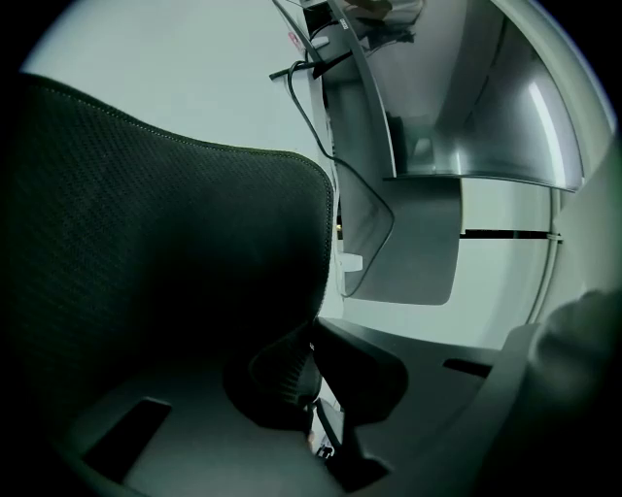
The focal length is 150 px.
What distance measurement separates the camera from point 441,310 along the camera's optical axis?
1.346 ft

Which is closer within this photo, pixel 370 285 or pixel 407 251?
pixel 407 251

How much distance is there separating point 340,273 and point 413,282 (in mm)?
158

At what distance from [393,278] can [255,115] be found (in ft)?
1.129

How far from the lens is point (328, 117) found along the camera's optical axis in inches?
10.99

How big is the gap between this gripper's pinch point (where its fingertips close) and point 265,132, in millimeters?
188

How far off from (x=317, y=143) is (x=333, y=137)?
67 millimetres

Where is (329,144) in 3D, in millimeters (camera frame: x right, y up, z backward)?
(42, 228, -288)

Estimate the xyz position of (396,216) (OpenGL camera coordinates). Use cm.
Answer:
(16.1, 5.6, -25.5)

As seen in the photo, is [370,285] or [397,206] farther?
[370,285]

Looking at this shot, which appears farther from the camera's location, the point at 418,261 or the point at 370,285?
the point at 370,285

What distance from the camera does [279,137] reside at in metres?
0.153

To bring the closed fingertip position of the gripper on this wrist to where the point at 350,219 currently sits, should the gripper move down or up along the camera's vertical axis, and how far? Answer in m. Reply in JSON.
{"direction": "up", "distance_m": 0.108}

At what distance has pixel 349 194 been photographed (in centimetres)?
28.5

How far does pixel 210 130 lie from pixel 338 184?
24.4cm

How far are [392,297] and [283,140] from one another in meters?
0.348

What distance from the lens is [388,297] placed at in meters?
0.293

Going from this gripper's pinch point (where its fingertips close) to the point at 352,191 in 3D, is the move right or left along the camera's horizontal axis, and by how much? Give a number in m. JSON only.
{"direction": "right", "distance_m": 0.075}

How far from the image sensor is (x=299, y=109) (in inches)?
7.24

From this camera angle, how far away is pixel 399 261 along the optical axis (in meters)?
0.268

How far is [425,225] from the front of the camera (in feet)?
0.769

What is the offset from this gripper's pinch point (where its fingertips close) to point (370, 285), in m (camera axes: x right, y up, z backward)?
(0.123, -0.033, -0.194)

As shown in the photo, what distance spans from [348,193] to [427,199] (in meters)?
0.152

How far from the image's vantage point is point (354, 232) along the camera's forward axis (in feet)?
0.974

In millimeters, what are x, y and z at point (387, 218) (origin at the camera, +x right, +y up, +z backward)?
(146, 53, -262)
